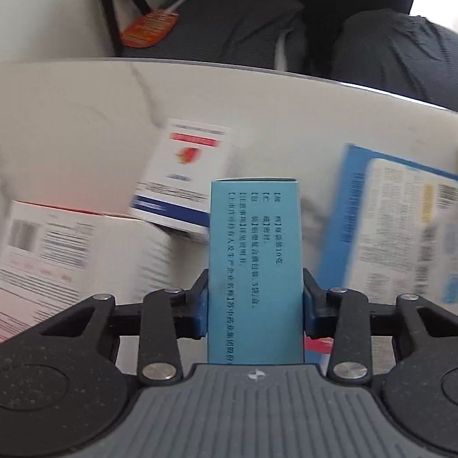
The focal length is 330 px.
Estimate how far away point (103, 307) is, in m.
0.082
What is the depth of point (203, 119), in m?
0.277
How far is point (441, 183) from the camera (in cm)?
21.4
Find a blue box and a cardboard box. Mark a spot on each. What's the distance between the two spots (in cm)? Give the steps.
Blue box: at (256, 271), depth ≈ 12.0 cm
Cardboard box: at (191, 155), depth ≈ 23.2 cm
Gap in the image plane ≈ 7.5 cm
Depth gap = 23.2 - 12.0 = 11.2 cm
Straight-line distance = sqrt(gap in the image plane^2 + depth gap^2) = sqrt(7.5^2 + 11.2^2) = 13.5 cm
